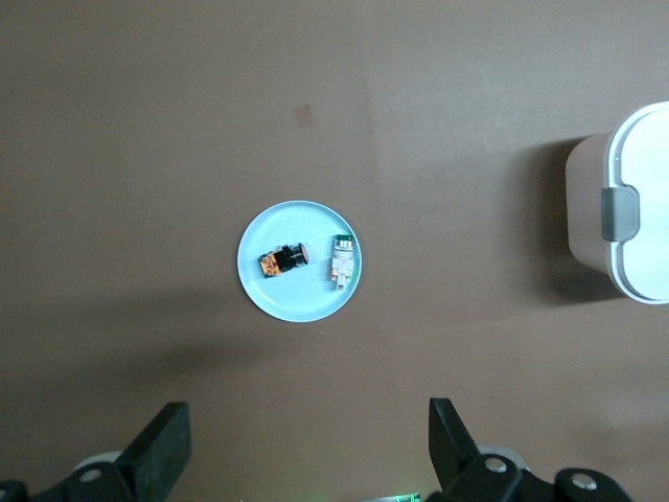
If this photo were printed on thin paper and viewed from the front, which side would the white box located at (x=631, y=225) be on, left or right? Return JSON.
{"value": "right"}

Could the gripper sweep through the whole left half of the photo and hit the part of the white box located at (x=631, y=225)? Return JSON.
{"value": "no"}

